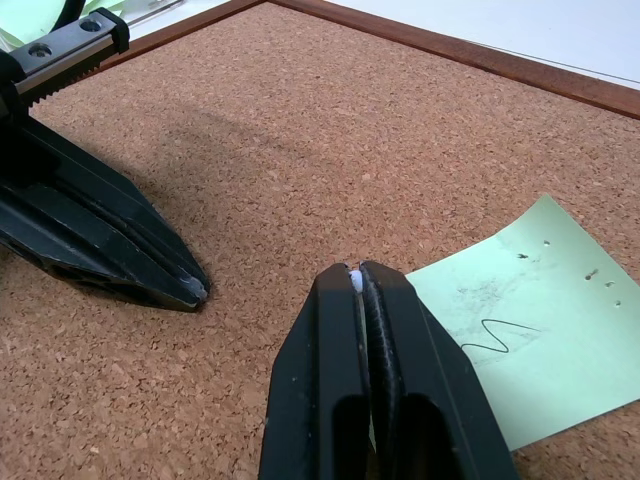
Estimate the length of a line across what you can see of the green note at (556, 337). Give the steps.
Actual size ≈ 5.4 cm
Edge pixels: (495, 234), (601, 413)
Size in the image = sqrt((601 - 495)^2 + (413 - 234)^2) = 208 px
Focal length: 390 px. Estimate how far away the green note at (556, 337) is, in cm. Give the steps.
Distance = focal length * actual size / size in the image = 390 * 5.4 / 208 = 10.1 cm
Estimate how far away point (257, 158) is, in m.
0.161
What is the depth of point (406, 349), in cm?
6.5
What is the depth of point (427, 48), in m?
0.207
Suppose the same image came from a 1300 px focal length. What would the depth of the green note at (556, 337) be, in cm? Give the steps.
Distance = focal length * actual size / size in the image = 1300 * 5.4 / 208 = 33.8 cm
